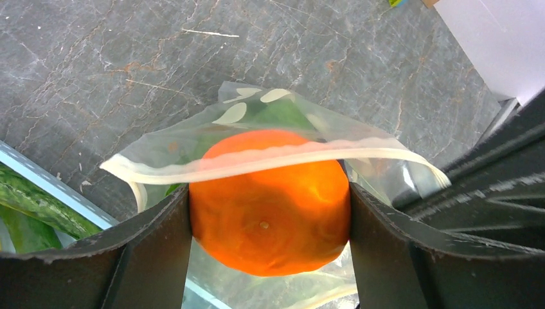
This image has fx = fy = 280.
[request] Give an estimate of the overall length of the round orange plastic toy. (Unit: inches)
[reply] 2.8 inches
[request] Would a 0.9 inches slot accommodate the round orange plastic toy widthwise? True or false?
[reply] false
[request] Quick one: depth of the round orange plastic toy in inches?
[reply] 4.6 inches
